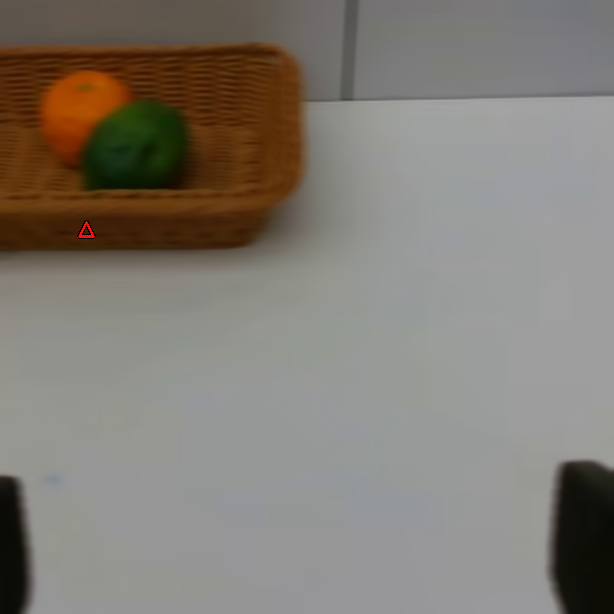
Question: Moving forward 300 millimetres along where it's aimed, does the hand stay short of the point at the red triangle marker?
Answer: Yes.

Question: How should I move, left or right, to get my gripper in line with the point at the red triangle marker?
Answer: Left.

